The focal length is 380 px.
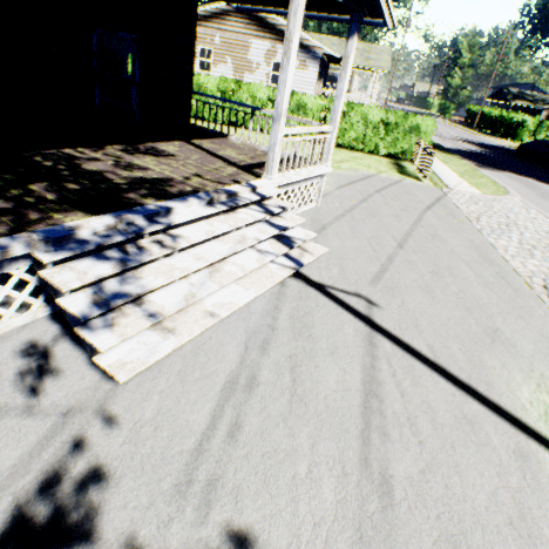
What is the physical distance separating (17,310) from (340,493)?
4135mm

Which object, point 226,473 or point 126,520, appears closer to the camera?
point 126,520

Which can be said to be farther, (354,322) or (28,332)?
(354,322)

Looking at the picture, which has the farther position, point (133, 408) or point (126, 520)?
point (133, 408)

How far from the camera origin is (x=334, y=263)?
7.10 metres

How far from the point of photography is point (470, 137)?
37564 mm

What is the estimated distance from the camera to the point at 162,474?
3261mm

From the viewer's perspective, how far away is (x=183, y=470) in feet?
10.9

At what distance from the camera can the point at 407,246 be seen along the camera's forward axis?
840cm

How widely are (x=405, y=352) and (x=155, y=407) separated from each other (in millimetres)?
3202

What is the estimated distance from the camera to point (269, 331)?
5.05 m

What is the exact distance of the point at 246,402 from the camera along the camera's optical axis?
400 centimetres

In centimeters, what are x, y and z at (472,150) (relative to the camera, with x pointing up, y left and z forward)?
(950, -1510, 2741)

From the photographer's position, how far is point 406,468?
3.64m

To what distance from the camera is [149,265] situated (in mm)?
4871

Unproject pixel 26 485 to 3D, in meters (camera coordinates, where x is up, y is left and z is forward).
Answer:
(-1.56, 1.86, 3.05)

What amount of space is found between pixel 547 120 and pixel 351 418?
7386cm

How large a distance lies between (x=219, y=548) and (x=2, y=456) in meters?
1.86

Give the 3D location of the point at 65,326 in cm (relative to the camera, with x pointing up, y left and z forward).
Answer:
(-59, 244, 455)

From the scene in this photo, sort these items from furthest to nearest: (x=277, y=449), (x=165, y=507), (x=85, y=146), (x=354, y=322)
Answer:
(x=85, y=146)
(x=354, y=322)
(x=277, y=449)
(x=165, y=507)

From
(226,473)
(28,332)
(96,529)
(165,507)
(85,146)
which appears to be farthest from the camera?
(85,146)

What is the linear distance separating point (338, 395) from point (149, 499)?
2.08 m

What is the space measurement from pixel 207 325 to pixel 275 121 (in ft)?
14.0
